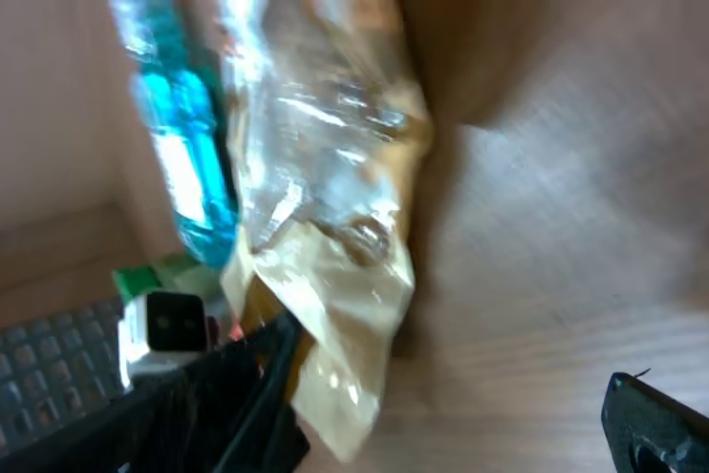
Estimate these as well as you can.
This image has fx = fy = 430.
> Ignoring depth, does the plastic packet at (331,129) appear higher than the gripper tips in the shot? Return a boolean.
true
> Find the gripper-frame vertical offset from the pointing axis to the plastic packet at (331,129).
4.3cm up
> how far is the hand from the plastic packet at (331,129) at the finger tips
approximately 9.3cm
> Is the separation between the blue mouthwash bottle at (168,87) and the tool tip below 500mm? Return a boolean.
true
